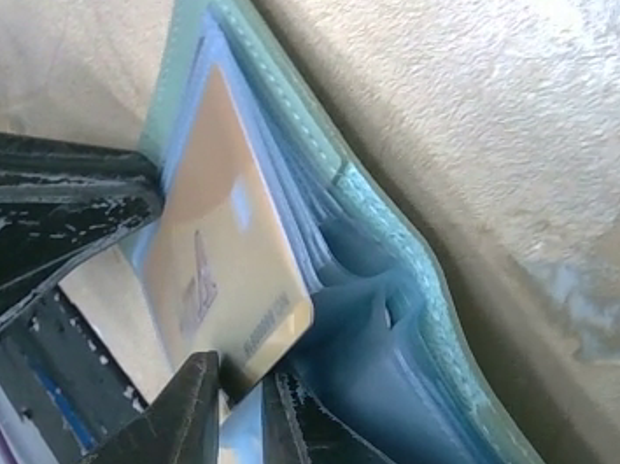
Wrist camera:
How far is the tan-orange credit card at (225, 284) from the end of the gripper fingers, in cm? The Euclidean distance from the gripper fingertips to the tan-orange credit card at (225, 284) is 1.9 cm.
